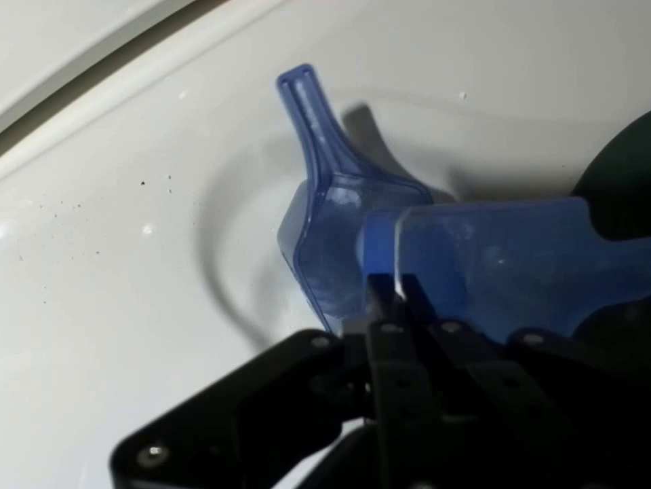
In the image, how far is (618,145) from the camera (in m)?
0.320

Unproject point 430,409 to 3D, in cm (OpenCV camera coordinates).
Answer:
(1.9, 3.0, 9.1)

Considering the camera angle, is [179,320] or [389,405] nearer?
[389,405]

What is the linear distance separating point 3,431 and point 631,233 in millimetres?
379

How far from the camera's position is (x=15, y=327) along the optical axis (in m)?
0.233

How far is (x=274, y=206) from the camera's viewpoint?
0.858ft

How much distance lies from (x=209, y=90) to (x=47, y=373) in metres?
0.161

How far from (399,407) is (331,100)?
0.665ft

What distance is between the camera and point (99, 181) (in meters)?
0.235

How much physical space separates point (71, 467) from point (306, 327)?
5.53 inches

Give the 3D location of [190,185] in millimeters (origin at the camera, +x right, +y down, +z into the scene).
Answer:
(-68, -29, 247)

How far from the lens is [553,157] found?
12.17 inches

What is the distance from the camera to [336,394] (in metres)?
0.122

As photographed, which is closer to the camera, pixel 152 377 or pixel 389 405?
pixel 389 405

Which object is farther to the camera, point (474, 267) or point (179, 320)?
point (179, 320)

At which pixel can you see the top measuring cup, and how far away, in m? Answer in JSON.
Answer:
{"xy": [505, 258], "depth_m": 0.189}

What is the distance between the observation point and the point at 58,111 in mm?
242

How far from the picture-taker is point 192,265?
0.829 feet
